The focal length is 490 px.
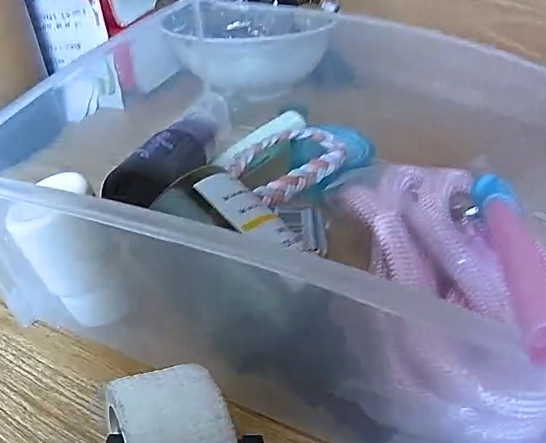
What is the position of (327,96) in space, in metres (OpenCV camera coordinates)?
(0.029, -0.063, 0.241)

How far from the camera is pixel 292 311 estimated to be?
0.330ft

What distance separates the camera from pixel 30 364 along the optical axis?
0.159m

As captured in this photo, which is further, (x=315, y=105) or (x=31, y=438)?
(x=315, y=105)

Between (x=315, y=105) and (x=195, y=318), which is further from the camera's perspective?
(x=315, y=105)

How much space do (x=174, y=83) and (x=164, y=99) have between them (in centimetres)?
1.2

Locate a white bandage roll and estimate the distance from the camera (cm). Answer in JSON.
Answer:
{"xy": [176, 440], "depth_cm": 10.2}

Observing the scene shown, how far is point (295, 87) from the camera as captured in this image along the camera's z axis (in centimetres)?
24.6

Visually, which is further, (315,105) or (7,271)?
(315,105)

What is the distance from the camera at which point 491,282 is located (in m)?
0.145

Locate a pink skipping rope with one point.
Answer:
[453, 280]

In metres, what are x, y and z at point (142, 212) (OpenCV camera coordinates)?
(-0.028, -0.002, 0.103)

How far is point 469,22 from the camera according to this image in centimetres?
28.2

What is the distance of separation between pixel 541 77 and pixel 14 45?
10.04 inches

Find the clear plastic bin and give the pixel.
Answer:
(428, 352)

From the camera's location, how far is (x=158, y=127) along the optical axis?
22.9 cm

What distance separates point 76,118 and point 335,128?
0.117 metres

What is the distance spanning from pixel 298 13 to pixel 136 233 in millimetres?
157

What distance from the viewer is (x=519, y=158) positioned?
0.694 feet

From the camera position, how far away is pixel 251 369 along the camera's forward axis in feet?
0.418
